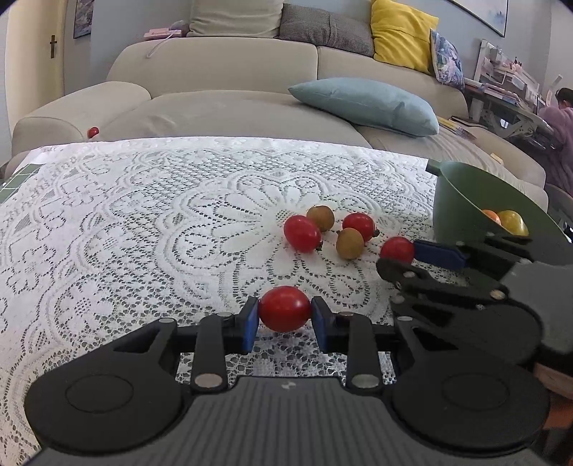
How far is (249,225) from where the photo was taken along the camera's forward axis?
26.1cm

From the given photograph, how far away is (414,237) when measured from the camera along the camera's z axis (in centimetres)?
28.2

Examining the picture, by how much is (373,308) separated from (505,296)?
0.11m

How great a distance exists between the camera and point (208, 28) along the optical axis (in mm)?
912

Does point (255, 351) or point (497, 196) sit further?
point (497, 196)

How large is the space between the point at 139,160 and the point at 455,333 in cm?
44.1

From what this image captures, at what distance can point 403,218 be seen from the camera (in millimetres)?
310

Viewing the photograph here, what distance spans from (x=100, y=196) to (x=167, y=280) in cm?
18.4

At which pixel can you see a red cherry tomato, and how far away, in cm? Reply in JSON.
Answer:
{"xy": [284, 308], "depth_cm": 14.3}

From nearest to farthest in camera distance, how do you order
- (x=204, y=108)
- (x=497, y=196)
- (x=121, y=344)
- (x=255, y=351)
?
1. (x=121, y=344)
2. (x=255, y=351)
3. (x=497, y=196)
4. (x=204, y=108)

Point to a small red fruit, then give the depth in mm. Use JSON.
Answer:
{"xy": [93, 132], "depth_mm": 523}

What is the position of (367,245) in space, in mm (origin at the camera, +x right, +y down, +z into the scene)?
(79, 6, 258)

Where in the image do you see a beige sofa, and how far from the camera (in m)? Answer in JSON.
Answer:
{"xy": [222, 75], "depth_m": 0.982}

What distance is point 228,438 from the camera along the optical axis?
0.130 feet

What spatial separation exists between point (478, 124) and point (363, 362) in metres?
1.73

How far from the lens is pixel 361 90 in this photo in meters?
0.67

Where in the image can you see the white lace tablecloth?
(125, 222)

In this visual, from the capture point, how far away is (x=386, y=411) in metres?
0.05

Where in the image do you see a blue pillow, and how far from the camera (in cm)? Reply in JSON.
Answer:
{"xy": [365, 102], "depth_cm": 66.3}

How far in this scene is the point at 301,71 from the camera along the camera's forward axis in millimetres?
1037

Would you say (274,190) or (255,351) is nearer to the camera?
(255,351)

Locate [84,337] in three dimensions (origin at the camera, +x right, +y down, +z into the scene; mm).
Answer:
(-142, 68, 136)
